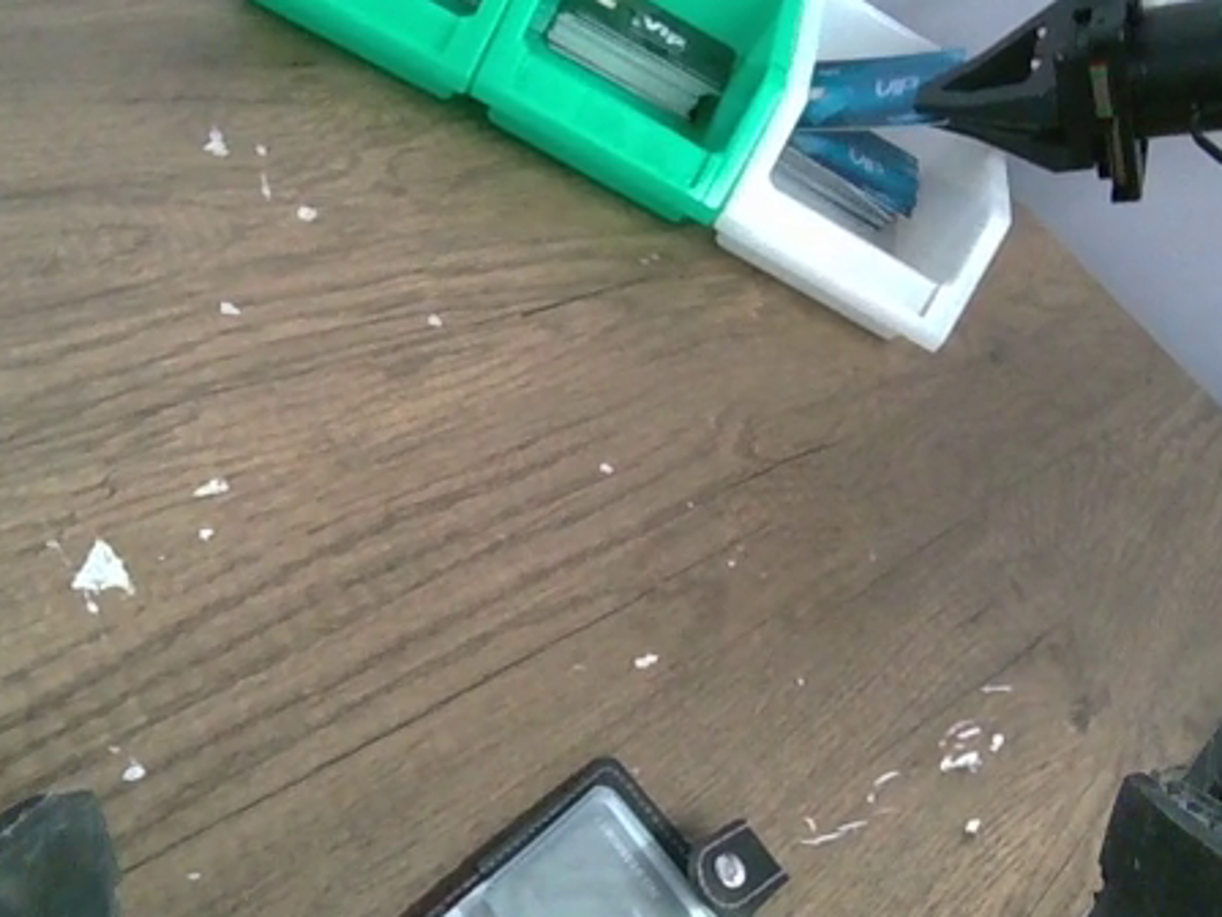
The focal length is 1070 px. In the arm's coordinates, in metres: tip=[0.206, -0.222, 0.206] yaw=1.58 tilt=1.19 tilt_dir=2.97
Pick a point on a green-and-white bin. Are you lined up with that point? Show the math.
Green-and-white bin: at (609, 140)
Where the gripper would land, going straight down: below the image
Error right in the image ≈ 0.070 m
Error up in the image ≈ 0.373 m
Image right, in the arm's axes = (cos(yaw), sin(yaw)) = (cos(1.58), sin(1.58)) = (-0.009, 1.000)
Image up, in the arm's axes = (-sin(yaw), cos(yaw)) = (-1.000, -0.009)
Move = error right × image right + error up × image up = 0.070 × (-0.009, 1.000) + 0.373 × (-1.000, -0.009) = (-0.374, 0.067) m
New position = tip + move = (0.206, -0.222) + (-0.374, 0.067) = (-0.168, -0.155) m
Length of the move = √((-0.374)² + 0.067²) = 0.380 m
Lined up (within 0.02 m)? 0.380 ≥ 0.02, so no
